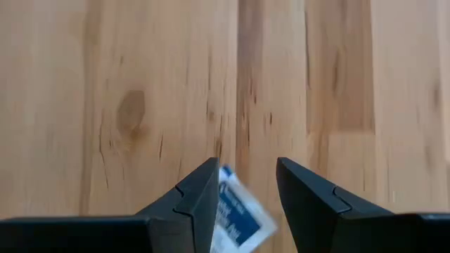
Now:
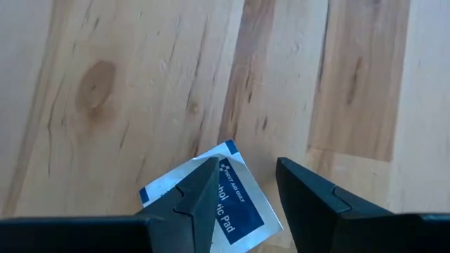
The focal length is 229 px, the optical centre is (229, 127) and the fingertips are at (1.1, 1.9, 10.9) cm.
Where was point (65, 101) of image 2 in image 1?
[109, 127]
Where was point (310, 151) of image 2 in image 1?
[310, 135]
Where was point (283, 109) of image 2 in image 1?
[283, 105]
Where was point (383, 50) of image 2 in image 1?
[355, 43]
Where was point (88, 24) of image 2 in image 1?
[115, 62]
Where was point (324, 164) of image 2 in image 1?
[322, 144]
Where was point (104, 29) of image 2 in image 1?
[128, 65]
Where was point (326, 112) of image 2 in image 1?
[317, 101]
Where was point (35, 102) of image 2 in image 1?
[86, 132]
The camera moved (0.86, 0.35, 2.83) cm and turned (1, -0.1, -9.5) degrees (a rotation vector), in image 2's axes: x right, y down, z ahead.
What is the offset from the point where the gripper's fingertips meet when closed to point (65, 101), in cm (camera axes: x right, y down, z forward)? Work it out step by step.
Match in image 1: (109, 127)
Lens distortion: small
Without the rotation = (109, 127) rotated by (-1, 0.1, 9.5) degrees = (111, 111)
Disparity in x = 111 − 65 = 46 px
Pixels from centre = 111 − 229 = -118 px
Depth = (focal length × move right − pixels from centre × move ahead) ÷ disparity = (229 × 0.86 − (-118) × 2.83) ÷ 46 = (196.94 − (-333.94)) ÷ 46 = 530.88 ÷ 46 = 11.5 cm
Right of the camera = (x − centre x) × depth ÷ focal length = (65 − 229) × 11.5 ÷ 229 = -8.2 cm
Down from the camera = (y − centre y) × depth ÷ focal length = (101 − 127) × 11.5 ÷ 229 = -1.3 cm
Offset = (right, down, depth) − fingertips = (-8.2, -1.3, 11.5) − (1.1, 1.9, 10.9) = (-9.3, -3.2, 0.6) cm
Between the fingers? no
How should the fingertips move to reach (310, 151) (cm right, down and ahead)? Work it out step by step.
Match in image 1: (310, 135)
Lens distortion: small
Without the rotation = (310, 135) rotated by (-1, 0.1, 9.5) degrees = (308, 152)
Disparity in x = 308 − 310 = -2 px, too small to triangulate
Depth by eye ≈ 11.5 cm
Right of the camera = (x − centre x) × depth ÷ focal length = (310 − 229) × 11.5 ÷ 229 = 4.1 cm
Down from the camera = (y − centre y) × depth ÷ focal length = (151 − 127) × 11.5 ÷ 229 = 1.2 cm
Offset = (right, down, depth) − fingertips = (4.1, 1.2, 11.5) − (1.1, 1.9, 10.9) = (3.0, -0.7, 0.6) cm
Between the fingers? maybe
